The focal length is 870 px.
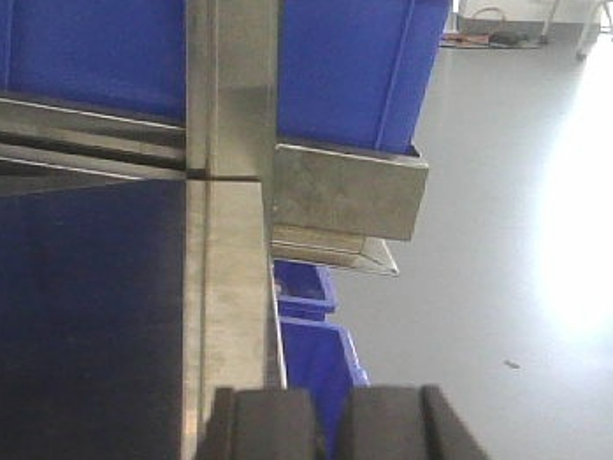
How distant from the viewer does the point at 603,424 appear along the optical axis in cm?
149.2

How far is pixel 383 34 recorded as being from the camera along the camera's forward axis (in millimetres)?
642

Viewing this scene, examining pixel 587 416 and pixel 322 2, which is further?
pixel 587 416

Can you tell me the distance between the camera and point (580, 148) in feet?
9.306

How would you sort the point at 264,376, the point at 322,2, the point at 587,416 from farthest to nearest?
the point at 587,416 > the point at 322,2 > the point at 264,376

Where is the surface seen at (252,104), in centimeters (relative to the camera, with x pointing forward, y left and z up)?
(58.4, 3.7, 8.5)

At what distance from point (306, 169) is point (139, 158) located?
125mm

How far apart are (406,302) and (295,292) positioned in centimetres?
68.3

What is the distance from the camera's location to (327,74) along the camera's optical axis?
650 mm

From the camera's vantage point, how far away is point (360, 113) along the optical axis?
26.20 inches

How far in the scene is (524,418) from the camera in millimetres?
1496

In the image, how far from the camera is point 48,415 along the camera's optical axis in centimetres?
35.1

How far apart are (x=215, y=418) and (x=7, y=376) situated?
296mm

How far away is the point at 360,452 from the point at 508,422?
4.788 feet

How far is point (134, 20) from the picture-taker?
0.623 m

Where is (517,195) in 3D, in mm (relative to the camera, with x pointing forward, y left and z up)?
(2436, -599, 98)

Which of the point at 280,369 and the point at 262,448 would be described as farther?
the point at 280,369

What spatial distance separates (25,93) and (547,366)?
49.89 inches

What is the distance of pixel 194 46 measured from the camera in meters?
0.569

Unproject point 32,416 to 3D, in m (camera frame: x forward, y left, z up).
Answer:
(0.350, 0.109, -0.074)

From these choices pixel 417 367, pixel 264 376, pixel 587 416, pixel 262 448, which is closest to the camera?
pixel 262 448

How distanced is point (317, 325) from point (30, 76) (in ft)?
1.955

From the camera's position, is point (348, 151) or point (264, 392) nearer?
point (264, 392)
